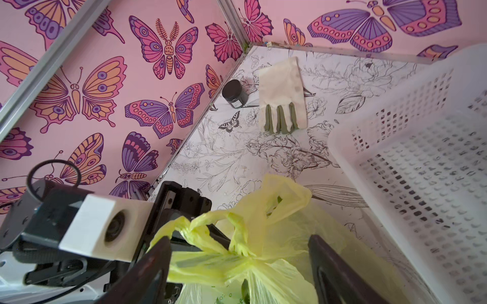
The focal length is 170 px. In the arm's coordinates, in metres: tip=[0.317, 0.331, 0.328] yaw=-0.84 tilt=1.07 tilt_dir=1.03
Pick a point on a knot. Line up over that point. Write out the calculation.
Knot: pixel (247, 253)
Where the gripper would land: (317, 253)
Gap right in the picture ≈ -0.019 m
Gap up in the picture ≈ -0.003 m
Picture right, in the arm's axes = (cos(yaw), sin(yaw)) = (cos(-0.84), sin(-0.84)) = (0.667, -0.745)
Picture up, in the arm's axes = (-sin(yaw), cos(yaw)) = (0.745, 0.667)
Move = gap right · picture right + gap up · picture up = -0.019 · (0.667, -0.745) + (-0.003) · (0.745, 0.667) = (-0.015, 0.012) m
Target = tip + move = (0.317, 0.331) + (-0.015, 0.012) = (0.302, 0.343) m
Length of the move = √((-0.015)² + 0.012²) = 0.019 m
Lined up before moving (within 0.02 m)? 0.019 < 0.02, so yes
